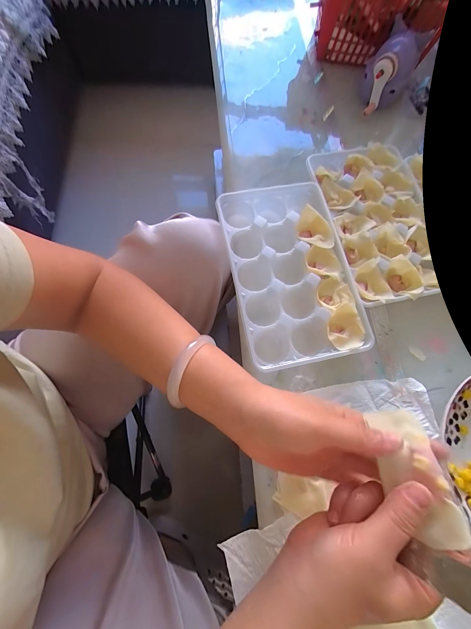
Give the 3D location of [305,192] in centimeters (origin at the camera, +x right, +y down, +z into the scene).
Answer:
(9.3, -16.1, 36.4)

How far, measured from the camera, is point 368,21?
421 mm

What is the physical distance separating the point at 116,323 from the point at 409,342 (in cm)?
33.5

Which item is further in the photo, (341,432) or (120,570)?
(120,570)

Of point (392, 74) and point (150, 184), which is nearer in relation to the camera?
point (392, 74)

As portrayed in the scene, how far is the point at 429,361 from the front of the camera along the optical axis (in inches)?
13.02

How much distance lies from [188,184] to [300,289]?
3.291 ft

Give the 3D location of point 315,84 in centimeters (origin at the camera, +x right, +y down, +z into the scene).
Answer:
(13.3, -38.3, 45.8)

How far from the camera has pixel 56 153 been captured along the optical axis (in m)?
0.820

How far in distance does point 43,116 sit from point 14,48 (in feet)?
0.467

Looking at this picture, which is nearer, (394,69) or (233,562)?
(233,562)

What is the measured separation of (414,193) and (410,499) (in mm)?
371

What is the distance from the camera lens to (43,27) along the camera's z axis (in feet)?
2.309

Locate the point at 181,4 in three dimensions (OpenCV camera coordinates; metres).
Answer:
(-0.162, -0.932, 0.826)

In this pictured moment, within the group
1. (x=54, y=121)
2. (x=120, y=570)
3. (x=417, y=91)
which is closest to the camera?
(x=120, y=570)

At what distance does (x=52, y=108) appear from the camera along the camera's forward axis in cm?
75.3

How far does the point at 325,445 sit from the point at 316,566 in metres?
0.073

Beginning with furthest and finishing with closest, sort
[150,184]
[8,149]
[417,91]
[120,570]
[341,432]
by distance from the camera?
[150,184] > [8,149] > [417,91] > [120,570] > [341,432]

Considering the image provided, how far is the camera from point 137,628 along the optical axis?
0.914 ft

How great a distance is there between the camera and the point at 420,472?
0.613 ft

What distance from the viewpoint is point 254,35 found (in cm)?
49.4

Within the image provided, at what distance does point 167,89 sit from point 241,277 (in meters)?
1.096

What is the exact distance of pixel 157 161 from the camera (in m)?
1.054
